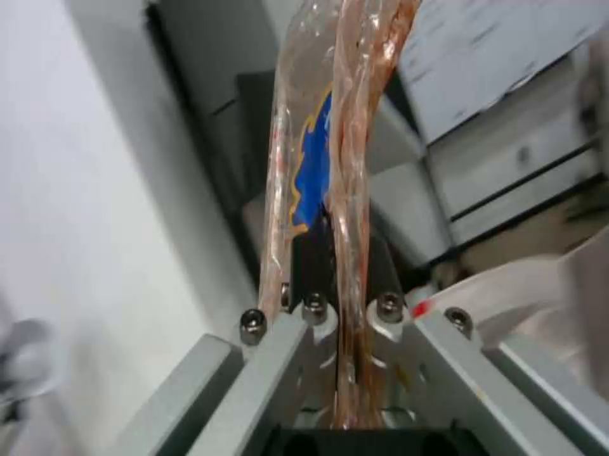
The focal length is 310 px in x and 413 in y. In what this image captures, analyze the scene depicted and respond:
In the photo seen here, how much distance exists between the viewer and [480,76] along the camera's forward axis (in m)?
2.426

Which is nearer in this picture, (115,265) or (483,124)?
(115,265)

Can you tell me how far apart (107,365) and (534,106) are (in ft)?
10.315

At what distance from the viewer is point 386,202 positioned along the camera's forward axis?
9.270 feet

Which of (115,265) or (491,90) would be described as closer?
(115,265)

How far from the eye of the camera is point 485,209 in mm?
2715

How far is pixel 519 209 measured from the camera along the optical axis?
2667 millimetres

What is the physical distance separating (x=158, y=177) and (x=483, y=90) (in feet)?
8.468

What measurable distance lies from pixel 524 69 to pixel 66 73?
2885 mm

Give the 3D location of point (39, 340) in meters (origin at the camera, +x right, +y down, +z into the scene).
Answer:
(-0.573, 0.180, 0.662)

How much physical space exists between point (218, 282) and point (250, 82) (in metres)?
0.412

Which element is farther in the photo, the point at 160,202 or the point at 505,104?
the point at 505,104

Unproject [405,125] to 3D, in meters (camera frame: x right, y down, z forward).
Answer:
(0.486, -0.381, 1.500)

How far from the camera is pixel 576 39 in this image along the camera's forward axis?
7.536ft

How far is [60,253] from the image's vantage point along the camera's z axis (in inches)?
28.92

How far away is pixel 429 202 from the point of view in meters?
2.745

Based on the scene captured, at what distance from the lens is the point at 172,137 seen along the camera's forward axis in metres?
0.760

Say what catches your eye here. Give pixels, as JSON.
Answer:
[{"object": "plastic package", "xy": [316, 146]}]
